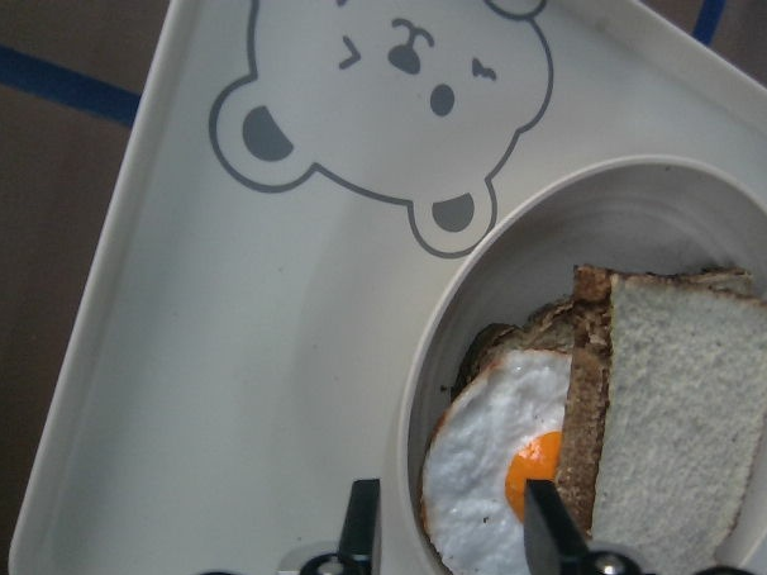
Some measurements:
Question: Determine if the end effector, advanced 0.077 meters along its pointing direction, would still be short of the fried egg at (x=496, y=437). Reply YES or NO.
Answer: NO

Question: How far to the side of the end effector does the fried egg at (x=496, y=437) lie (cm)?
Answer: 1.9 centimeters right

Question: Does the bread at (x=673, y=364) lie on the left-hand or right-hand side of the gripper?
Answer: right

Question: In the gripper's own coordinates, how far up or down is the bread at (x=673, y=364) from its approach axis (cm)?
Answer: 3.1 centimeters up

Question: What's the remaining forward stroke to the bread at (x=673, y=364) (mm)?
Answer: approximately 52 millimeters

